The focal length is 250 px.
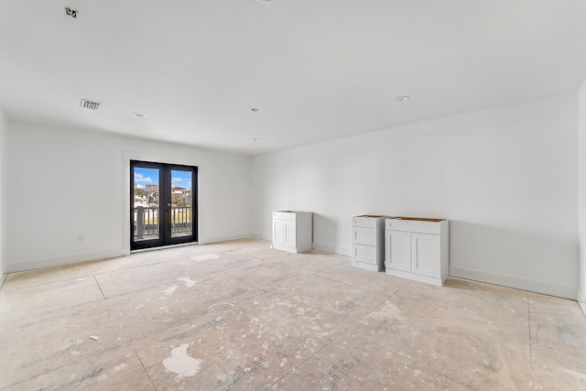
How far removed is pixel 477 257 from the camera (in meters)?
3.65

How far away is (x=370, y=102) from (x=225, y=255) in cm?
396

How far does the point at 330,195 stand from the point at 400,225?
73.6 inches

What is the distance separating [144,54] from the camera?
222 centimetres

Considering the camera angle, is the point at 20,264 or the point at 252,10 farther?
the point at 20,264

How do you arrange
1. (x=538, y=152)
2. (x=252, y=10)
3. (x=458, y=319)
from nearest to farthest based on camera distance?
(x=252, y=10)
(x=458, y=319)
(x=538, y=152)

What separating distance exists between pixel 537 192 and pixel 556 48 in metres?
1.88

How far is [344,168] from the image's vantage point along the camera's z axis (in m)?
5.24

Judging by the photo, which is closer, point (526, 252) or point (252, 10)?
point (252, 10)

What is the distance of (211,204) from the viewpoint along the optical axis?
6664 mm

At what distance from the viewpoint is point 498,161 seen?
3.51 metres

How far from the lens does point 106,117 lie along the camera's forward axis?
3906mm

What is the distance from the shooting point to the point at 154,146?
5.61 m

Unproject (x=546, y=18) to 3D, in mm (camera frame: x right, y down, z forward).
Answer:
(1794, -1252, 1785)

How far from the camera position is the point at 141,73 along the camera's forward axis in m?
2.56

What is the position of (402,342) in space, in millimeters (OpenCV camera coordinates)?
(935, 1252, 2152)

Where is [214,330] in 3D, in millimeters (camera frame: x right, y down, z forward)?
(-730, 1254, 2348)

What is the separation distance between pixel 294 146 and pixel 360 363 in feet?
16.0

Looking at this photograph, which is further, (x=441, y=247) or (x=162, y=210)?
(x=162, y=210)

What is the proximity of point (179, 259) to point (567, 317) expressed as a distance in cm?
551

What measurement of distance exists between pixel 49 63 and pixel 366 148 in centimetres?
451

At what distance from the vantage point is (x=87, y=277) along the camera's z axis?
383 cm

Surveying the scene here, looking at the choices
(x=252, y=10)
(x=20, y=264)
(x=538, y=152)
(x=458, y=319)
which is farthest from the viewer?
(x=20, y=264)
